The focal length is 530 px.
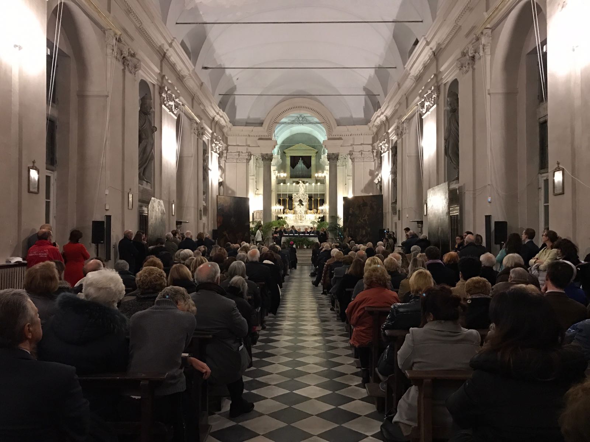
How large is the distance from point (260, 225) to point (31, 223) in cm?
1906

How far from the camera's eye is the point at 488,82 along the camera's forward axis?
435 inches

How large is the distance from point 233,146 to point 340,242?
8.01 m

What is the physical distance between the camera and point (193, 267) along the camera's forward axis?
21.6 ft

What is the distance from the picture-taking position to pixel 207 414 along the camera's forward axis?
14.1 ft

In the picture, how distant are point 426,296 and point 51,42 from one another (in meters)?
9.82

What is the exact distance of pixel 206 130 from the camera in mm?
21922

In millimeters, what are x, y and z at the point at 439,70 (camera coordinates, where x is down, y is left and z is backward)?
(-4114, -3953, -14555)

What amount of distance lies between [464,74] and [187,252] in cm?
790

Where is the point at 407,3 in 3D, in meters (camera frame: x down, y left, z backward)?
(-6.68, -3.46, -16.34)

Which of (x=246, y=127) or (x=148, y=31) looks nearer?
(x=148, y=31)

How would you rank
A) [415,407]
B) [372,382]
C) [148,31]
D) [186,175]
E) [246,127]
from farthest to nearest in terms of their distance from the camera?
[246,127] > [186,175] > [148,31] > [372,382] > [415,407]

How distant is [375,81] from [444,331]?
22253 millimetres

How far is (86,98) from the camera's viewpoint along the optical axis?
11.1 metres

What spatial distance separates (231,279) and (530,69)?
8.36m

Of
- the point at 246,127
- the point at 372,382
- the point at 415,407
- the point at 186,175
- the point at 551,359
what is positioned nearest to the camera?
the point at 551,359

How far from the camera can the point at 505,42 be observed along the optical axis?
34.1ft

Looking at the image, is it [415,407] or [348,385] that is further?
[348,385]

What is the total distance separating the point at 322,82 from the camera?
26.2 m

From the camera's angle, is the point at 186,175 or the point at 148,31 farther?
the point at 186,175

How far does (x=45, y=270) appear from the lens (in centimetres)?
377

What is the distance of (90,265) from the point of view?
5.69m

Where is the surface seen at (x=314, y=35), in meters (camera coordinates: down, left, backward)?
(-7.39, -0.77, -21.17)
